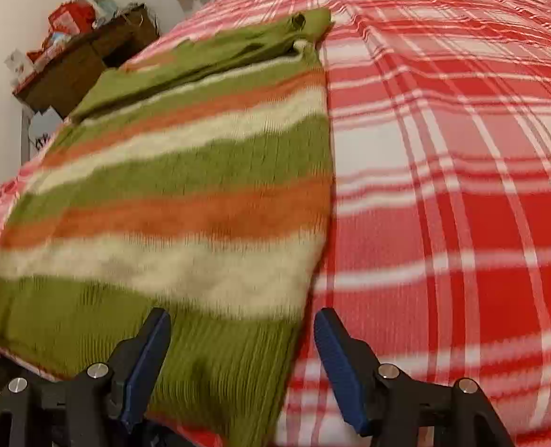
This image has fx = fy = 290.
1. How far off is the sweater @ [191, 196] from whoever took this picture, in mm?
Roughly 171 mm.
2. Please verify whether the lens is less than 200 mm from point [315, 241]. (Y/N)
Y
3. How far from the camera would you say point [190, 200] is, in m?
Close to 0.168 m.
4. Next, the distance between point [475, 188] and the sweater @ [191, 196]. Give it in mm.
158 mm or so.
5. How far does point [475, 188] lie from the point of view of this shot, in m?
It's roughly 0.115 m from the lens.
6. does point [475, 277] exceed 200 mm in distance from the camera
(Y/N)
N
